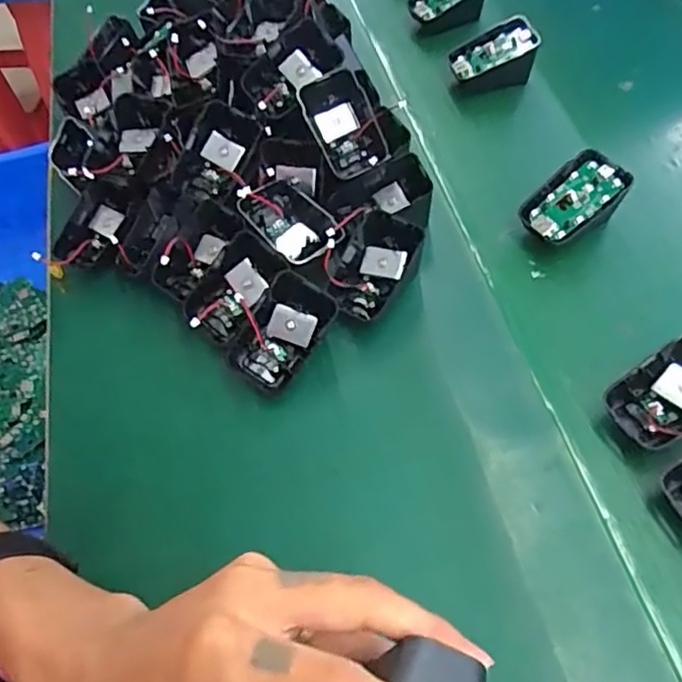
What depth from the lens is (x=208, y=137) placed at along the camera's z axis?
445mm

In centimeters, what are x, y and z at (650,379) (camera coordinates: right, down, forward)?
(17.6, 2.2, 35.8)

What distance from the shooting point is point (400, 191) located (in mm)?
451

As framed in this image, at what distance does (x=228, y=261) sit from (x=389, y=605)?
0.834 feet

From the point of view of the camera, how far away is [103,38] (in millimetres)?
577

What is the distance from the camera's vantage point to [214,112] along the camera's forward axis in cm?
44.0

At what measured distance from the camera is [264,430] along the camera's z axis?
37.9 centimetres

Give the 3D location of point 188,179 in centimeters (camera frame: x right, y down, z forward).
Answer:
(-11.0, -11.6, 45.3)

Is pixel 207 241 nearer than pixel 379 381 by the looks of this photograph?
No

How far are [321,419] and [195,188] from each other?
19.6 cm

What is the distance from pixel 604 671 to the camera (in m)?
0.29

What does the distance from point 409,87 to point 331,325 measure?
275mm

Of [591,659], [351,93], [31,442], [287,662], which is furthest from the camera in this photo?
[31,442]

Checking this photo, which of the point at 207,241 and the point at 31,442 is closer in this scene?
the point at 207,241

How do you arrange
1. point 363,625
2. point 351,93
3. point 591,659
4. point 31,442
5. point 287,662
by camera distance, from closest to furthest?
point 287,662 < point 363,625 < point 591,659 < point 351,93 < point 31,442

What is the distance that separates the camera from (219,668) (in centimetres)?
19.2

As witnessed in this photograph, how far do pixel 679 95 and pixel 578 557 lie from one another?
620 mm

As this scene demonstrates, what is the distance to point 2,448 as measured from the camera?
0.79 metres

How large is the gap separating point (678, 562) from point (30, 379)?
78.5 centimetres

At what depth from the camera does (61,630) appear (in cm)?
24.7

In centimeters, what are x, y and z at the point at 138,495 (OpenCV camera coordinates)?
(-11.9, 9.1, 36.9)

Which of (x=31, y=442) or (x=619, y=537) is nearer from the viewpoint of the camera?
(x=619, y=537)

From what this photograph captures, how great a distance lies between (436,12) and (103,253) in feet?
1.22
